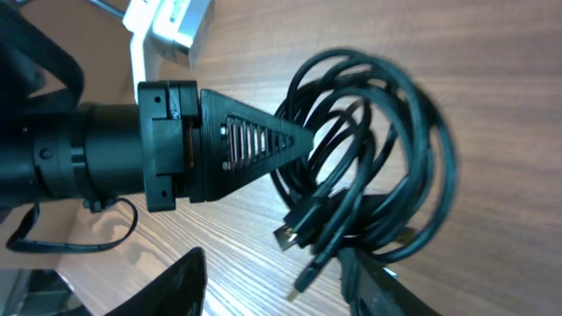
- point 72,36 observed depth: 69.3cm
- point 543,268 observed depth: 25.4cm
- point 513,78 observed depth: 30.5cm
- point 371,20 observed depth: 42.1cm
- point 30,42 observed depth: 13.1cm
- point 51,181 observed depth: 14.4cm
